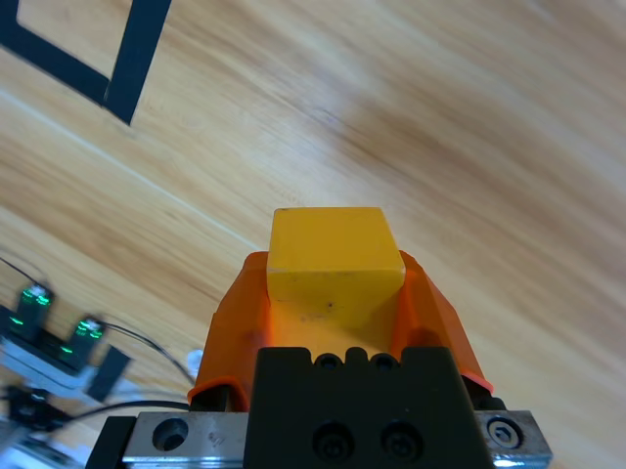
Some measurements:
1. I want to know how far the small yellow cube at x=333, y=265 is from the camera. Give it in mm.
Roughly 119 mm.
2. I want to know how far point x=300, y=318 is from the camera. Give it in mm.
Roughly 126 mm.
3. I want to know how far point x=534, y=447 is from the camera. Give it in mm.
Roughly 78 mm.
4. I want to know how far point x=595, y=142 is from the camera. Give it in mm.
Roughly 196 mm.
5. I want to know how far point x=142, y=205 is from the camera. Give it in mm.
Roughly 268 mm.
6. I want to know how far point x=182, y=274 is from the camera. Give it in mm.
Roughly 290 mm.
